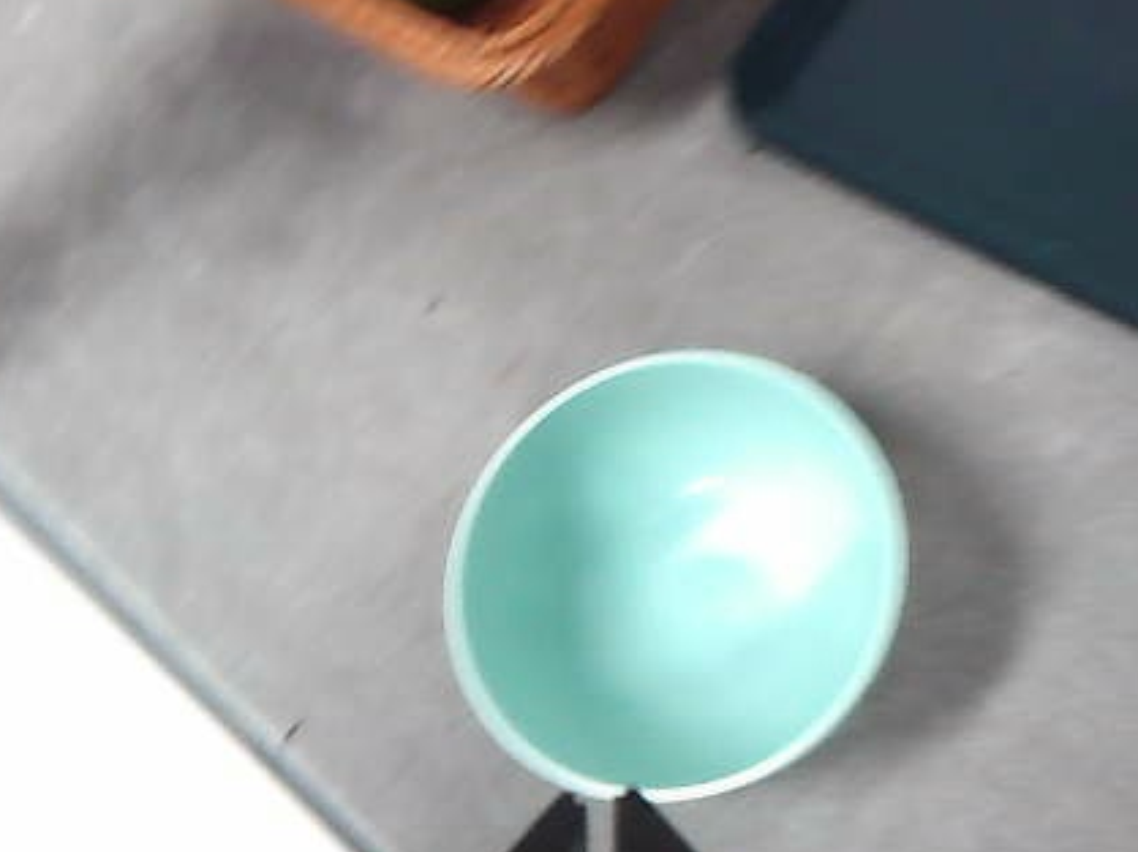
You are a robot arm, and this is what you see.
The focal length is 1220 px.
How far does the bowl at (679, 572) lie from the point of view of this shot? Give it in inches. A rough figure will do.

14

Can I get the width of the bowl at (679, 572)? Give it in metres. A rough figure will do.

0.12

